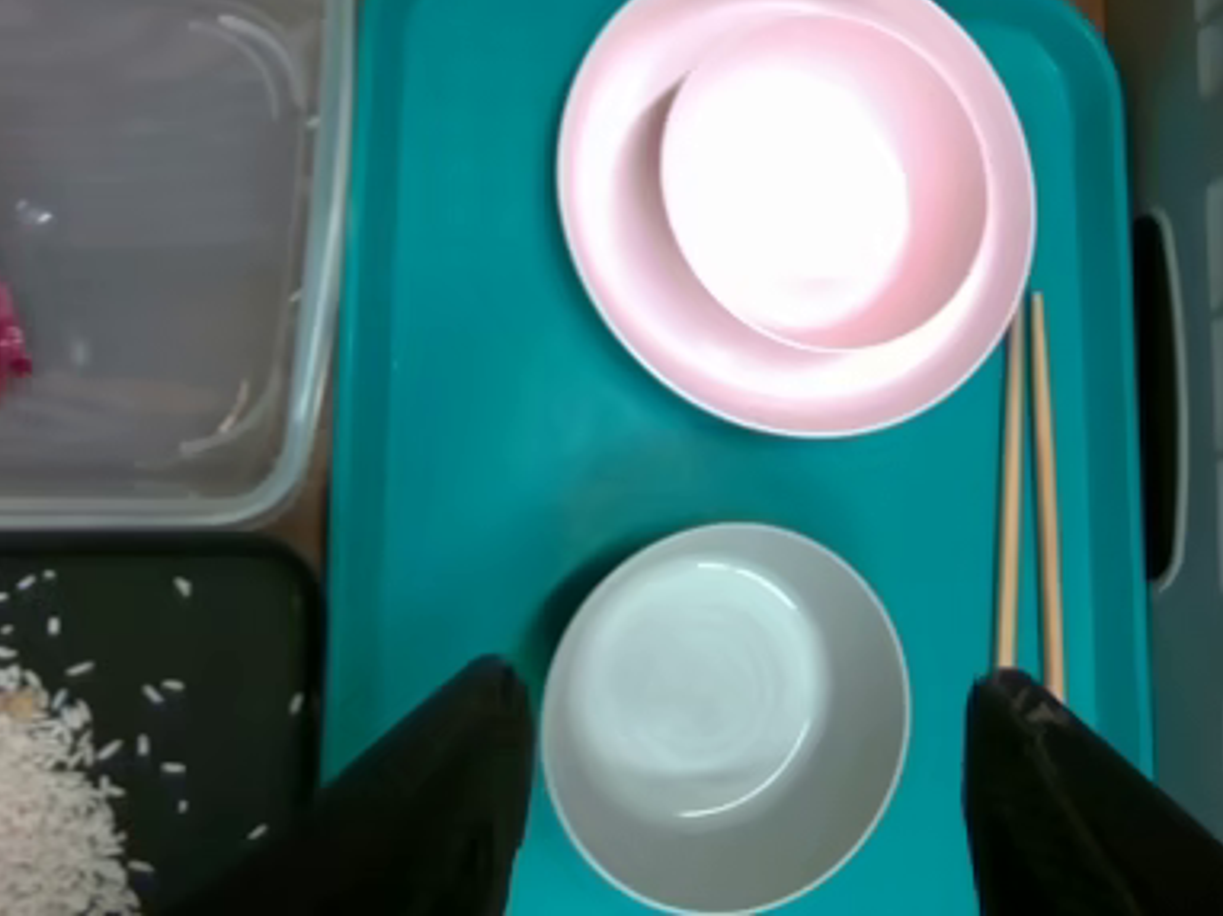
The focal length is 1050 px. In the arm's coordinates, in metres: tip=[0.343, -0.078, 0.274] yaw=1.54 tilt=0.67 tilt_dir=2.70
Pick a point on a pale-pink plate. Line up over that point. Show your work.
Pale-pink plate: at (773, 385)
Going straight down, the gripper lands at: (508, 553)
Offset right in the image ≈ 0.090 m
Offset up in the image ≈ 0.060 m
Image right, in the arm's axes = (cos(yaw), sin(yaw)) = (cos(1.54), sin(1.54)) = (0.031, 1.000)
Image up, in the arm's axes = (-sin(yaw), cos(yaw)) = (-1.000, 0.031)
Move = offset right * image right + offset up * image up = 0.090 * (0.031, 1.000) + 0.060 * (-1.000, 0.031) = (-0.057, 0.092) m
New position = tip + move = (0.343, -0.078) + (-0.057, 0.092) = (0.286, 0.014) m
Length of the move = sqrt((-0.057)^2 + 0.092^2) = 0.108 m
Lined up already (within 0.02 m)? 0.108 >= 0.02, so no
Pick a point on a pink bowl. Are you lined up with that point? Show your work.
Pink bowl: at (824, 148)
Going straight down, the gripper lands at: (508, 553)
Offset right in the image ≈ 0.111 m
Offset up in the image ≈ 0.152 m
Image right, in the arm's axes = (cos(yaw), sin(yaw)) = (cos(1.54), sin(1.54)) = (0.031, 1.000)
Image up, in the arm's axes = (-sin(yaw), cos(yaw)) = (-1.000, 0.031)
Move = offset right * image right + offset up * image up = 0.111 * (0.031, 1.000) + 0.152 * (-1.000, 0.031) = (-0.149, 0.116) m
New position = tip + move = (0.343, -0.078) + (-0.149, 0.116) = (0.194, 0.038) m
Length of the move = sqrt((-0.149)^2 + 0.116^2) = 0.189 m
Lined up (within 0.02 m)? 0.189 >= 0.02, so no
